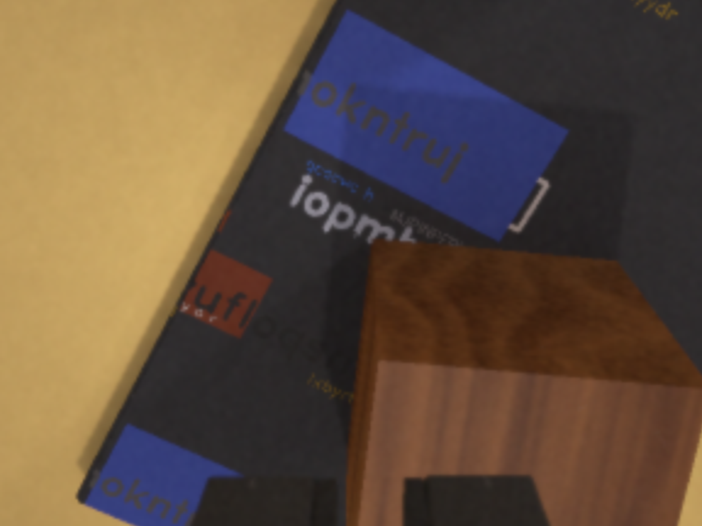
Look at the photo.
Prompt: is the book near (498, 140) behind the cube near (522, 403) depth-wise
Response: yes

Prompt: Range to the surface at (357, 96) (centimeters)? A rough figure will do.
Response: about 18 cm

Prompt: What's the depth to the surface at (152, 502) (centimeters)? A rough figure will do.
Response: about 22 cm

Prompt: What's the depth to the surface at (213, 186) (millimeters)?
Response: about 197 mm

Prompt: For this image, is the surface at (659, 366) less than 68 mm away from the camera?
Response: no

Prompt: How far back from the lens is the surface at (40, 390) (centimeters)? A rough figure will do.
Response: about 22 cm

